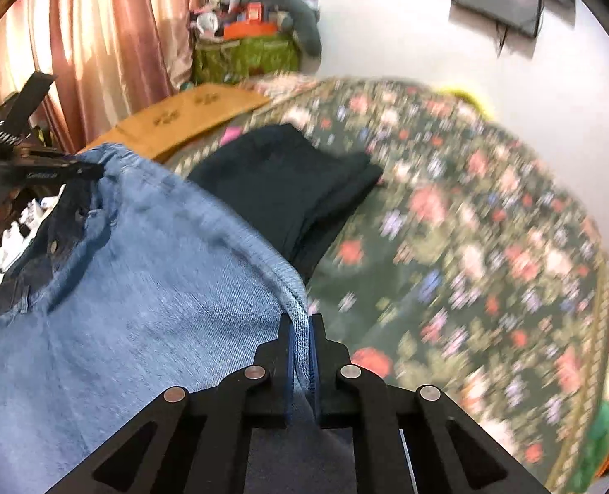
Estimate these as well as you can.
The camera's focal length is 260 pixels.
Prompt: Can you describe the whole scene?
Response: A black gripper pinches the edge of a piece of blue denim in the foreground, and another dark gripper is at the left edge. Behind it are a folded black cloth and a dark green cover patterned with flowers. Shiny pinkish-brown curtains, an orange-brown flat object and a white wall are in the background.

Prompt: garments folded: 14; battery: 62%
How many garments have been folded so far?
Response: So far, 14 garments have been folded.

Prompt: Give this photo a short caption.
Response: Gripper holding blue denim near a bed

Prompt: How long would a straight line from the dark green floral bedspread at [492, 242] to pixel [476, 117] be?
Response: 369 mm

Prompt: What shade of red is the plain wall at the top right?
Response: The wall is white, not red.

